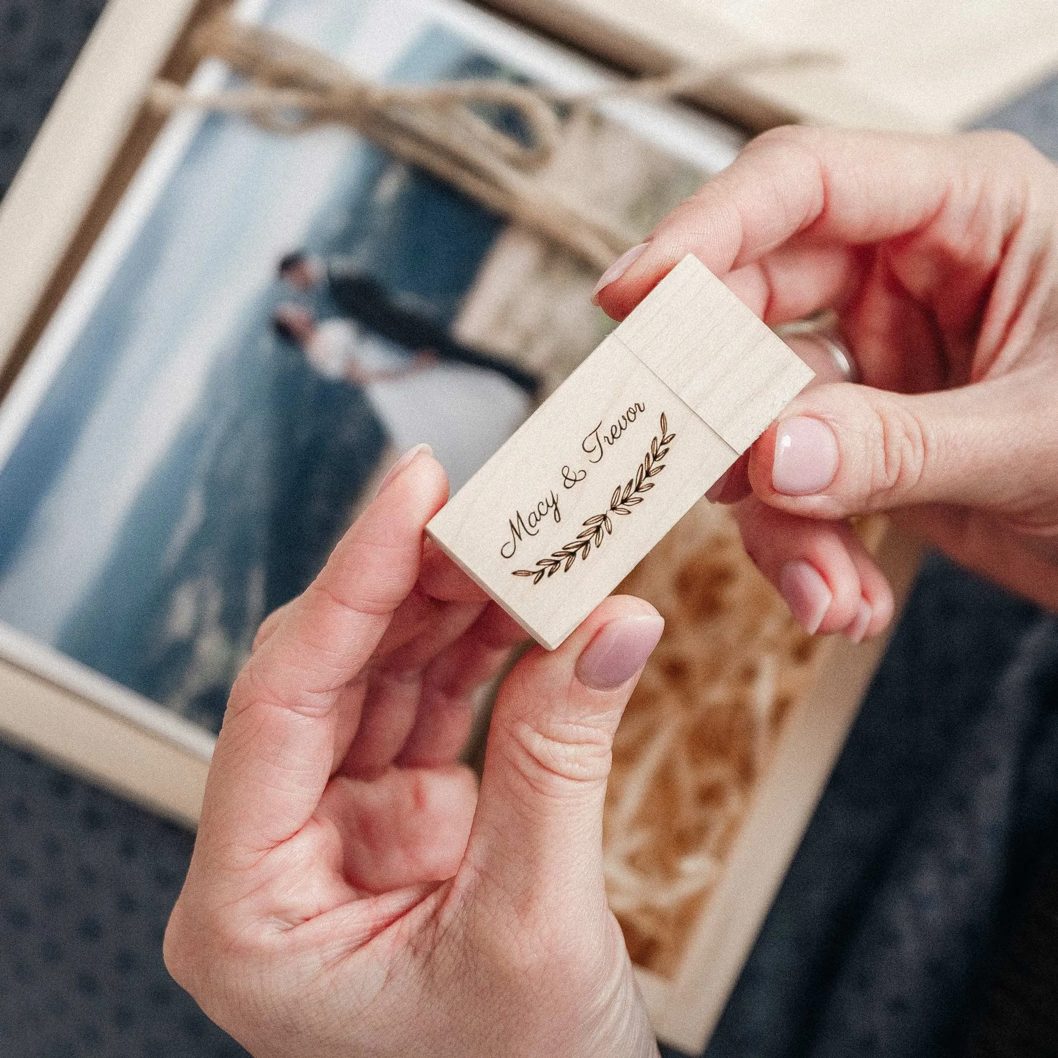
What's the camera's distance to the point at (431, 406)?
[a] 28.1 centimetres [b] 14.4 centimetres
[a] 28.1 centimetres
Give the depth of the wooden usb drive located at (620, 453) relative to the camera.
[a] 10.0 centimetres [b] 38.8 centimetres [c] 76.5 centimetres [d] 19.7 centimetres
[d] 19.7 centimetres
Give the depth of the point at (340, 174) relative to the camera.
[a] 18.7 centimetres [b] 28.2 centimetres
[b] 28.2 centimetres
distance from camera to the point at (600, 627)?
[a] 56.1 centimetres [b] 11.2 centimetres [c] 32.8 centimetres [d] 19.2 centimetres
[d] 19.2 centimetres
Tell me the distance from the viewpoint to the point at (816, 282).
[a] 5.9 centimetres [b] 26.1 centimetres [c] 9.7 centimetres [d] 15.9 centimetres
[b] 26.1 centimetres
